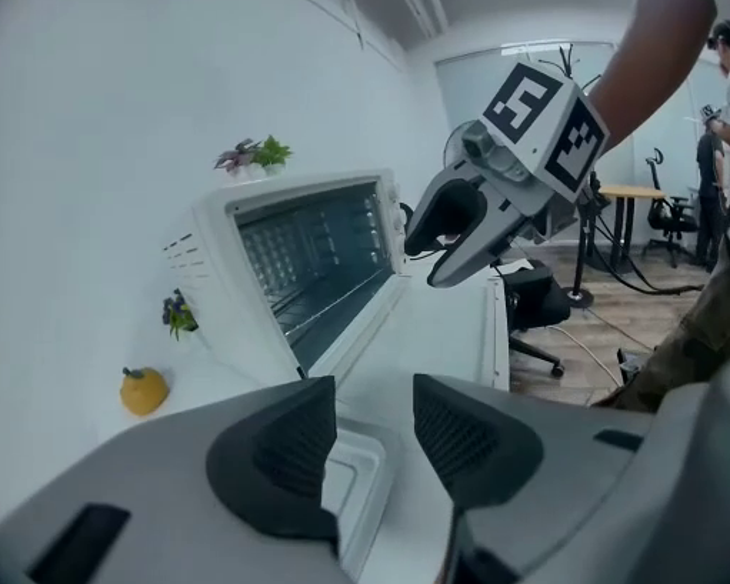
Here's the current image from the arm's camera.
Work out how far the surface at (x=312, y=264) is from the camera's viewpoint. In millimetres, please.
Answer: Roughly 599 mm.
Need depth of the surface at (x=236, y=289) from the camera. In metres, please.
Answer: Close to 0.188 m.
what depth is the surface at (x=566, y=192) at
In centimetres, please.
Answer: About 9.9 cm.
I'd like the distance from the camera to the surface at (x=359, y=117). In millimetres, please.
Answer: The surface at (x=359, y=117) sits about 1027 mm away.
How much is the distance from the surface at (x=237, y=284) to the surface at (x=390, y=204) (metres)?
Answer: I get 0.362 m.
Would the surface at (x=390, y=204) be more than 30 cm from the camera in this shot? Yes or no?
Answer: Yes.
